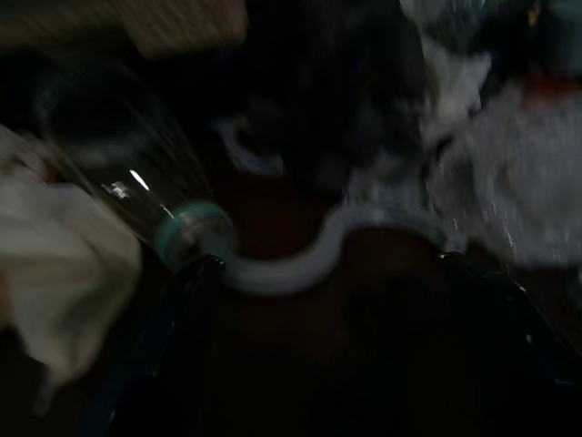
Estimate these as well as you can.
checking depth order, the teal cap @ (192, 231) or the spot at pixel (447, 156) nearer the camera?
The teal cap @ (192, 231)

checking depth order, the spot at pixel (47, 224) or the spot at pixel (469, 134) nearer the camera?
The spot at pixel (47, 224)

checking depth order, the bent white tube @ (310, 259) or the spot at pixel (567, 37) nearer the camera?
The bent white tube @ (310, 259)

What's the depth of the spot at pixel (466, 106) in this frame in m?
0.202 m

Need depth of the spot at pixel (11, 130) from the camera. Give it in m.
0.194 m

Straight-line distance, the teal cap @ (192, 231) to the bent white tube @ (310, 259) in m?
0.057 m

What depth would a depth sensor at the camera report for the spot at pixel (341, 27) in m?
0.188 m

